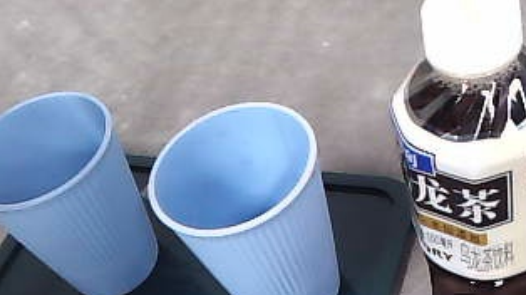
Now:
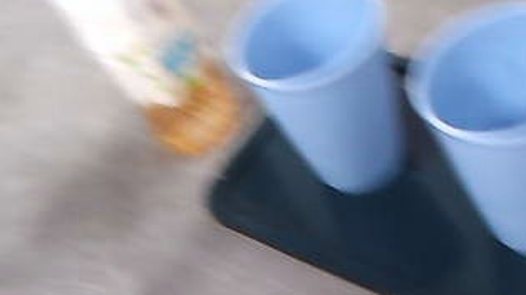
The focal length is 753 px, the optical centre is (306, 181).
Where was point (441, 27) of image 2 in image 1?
[186, 124]
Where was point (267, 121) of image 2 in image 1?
[18, 238]
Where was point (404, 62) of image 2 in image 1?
[151, 162]
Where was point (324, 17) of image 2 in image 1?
[56, 129]
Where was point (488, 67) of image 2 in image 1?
[219, 160]
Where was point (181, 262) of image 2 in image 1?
out of view
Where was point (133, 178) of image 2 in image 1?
out of view
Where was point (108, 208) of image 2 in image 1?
out of view
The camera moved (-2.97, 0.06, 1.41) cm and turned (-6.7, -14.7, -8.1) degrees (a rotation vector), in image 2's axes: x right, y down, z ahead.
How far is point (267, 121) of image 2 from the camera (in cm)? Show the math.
In image 1: (18, 238)
Lens distortion: small
Corrected for the turn = (18, 238) rotated by (6.7, 14.7, 8.1) degrees = (225, 123)
Shift in x = 225 - 267 = -42 px
Pixels from centre = 225 - 306 = -81 px
Depth = (focal length * move right - pixels from centre * move ahead) / shift = (753 * (-2.97) - (-81) * 1.41) / (-42) = (-2236.41 - (-114.21)) / (-42) = -2122.2 / (-42) = 50.5 cm
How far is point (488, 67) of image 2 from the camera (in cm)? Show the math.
In image 1: (219, 160)
Lens distortion: small
Corrected for the turn = (219, 160) rotated by (6.7, 14.7, 8.1) degrees = (423, 72)
Shift in x = 423 - 488 = -65 px
Pixels from centre = 423 - 306 = 117 px
Depth = (focal length * move right - pixels from centre * move ahead) / shift = (753 * (-2.97) - 117 * 1.41) / (-65) = (-2236.41 - 164.97) / (-65) = -2401.38 / (-65) = 36.9 cm
